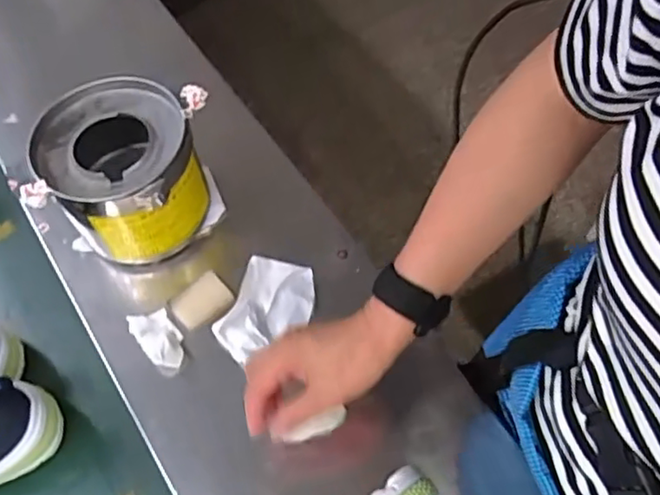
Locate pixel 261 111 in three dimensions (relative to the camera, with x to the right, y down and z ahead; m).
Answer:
(-0.177, -0.340, 1.610)

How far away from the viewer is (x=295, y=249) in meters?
0.61

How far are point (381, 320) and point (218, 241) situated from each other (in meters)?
0.26

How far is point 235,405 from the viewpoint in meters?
0.55

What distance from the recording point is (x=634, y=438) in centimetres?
31.1

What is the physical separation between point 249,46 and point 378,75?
1.215ft

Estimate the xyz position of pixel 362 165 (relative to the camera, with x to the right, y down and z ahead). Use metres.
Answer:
(0.075, -0.193, 1.526)

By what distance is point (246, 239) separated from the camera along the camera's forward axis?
2.054 feet

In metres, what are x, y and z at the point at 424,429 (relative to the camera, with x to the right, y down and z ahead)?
(0.110, 0.214, 0.708)

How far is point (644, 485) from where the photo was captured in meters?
0.34

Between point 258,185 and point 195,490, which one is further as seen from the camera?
point 258,185

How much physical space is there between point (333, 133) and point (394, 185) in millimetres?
234

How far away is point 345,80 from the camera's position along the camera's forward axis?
1679mm

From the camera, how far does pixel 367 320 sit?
0.43 metres

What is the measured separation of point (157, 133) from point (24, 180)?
0.401ft

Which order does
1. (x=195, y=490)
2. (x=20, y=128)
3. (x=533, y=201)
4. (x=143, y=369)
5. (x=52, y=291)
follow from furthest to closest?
1. (x=20, y=128)
2. (x=52, y=291)
3. (x=143, y=369)
4. (x=195, y=490)
5. (x=533, y=201)

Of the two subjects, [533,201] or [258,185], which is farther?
[258,185]

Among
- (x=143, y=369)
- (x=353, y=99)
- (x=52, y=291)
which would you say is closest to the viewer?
(x=143, y=369)

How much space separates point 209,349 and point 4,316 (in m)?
0.23

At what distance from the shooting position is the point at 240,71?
1.68m

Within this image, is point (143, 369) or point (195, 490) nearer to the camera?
point (195, 490)

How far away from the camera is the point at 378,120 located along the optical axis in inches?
62.78

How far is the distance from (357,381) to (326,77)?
1.37 m
